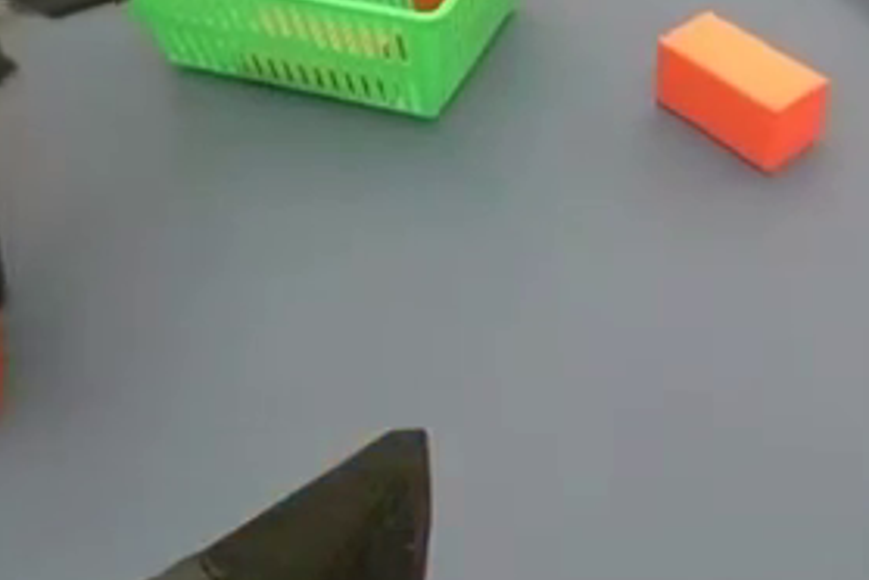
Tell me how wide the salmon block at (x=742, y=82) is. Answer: 4.1 centimetres
